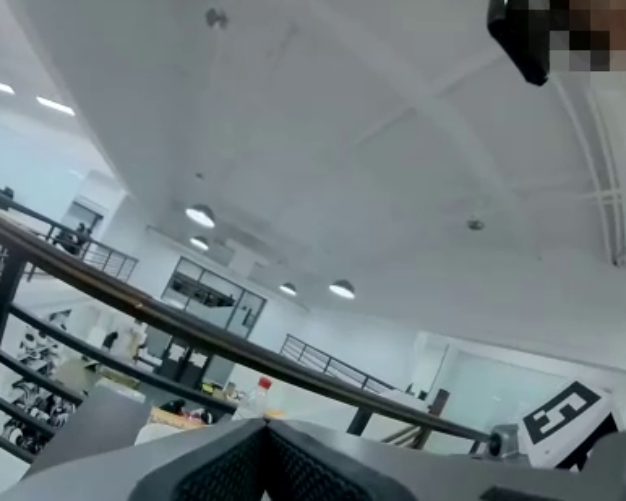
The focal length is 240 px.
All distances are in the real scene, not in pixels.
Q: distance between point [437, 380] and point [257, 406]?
5.67 metres
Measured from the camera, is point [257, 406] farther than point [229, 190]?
no
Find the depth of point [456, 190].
3.29 metres
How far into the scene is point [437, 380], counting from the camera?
4.75 metres
